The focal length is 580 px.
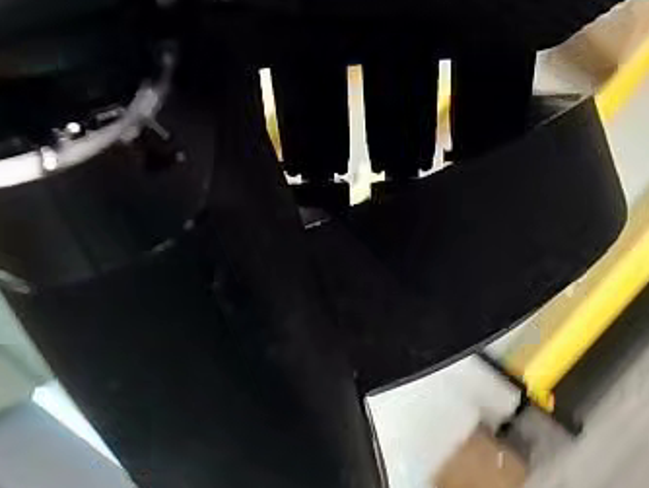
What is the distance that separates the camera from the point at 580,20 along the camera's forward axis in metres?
0.071

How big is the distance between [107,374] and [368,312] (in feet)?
0.120

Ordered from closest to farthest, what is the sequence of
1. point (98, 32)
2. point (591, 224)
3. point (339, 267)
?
point (98, 32)
point (339, 267)
point (591, 224)

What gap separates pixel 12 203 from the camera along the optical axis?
0.062m

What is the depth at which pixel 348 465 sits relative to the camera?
85mm

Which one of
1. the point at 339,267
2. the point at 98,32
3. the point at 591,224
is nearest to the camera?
the point at 98,32

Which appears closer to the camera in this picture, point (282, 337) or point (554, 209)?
point (282, 337)

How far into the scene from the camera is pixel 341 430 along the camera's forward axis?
0.270ft

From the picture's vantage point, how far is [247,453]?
0.078 metres

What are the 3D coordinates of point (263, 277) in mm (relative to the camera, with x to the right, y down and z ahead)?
(-7, 4, 70)

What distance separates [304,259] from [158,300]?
19mm

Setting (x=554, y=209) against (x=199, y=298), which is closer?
(x=199, y=298)

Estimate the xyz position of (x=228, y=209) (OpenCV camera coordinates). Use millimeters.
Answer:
(-11, -4, 66)

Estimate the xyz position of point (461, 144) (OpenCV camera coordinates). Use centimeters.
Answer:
(2.6, -1.9, 11.4)

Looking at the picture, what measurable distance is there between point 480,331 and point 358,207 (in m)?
0.030

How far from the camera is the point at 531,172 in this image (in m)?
0.095

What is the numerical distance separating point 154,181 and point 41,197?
0.038 ft

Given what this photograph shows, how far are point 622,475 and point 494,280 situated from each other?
156.3 cm

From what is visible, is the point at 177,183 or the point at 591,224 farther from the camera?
the point at 591,224

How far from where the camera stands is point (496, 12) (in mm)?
66

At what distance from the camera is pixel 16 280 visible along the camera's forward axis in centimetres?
6.7

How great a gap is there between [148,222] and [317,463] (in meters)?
0.042

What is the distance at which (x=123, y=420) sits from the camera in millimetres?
76
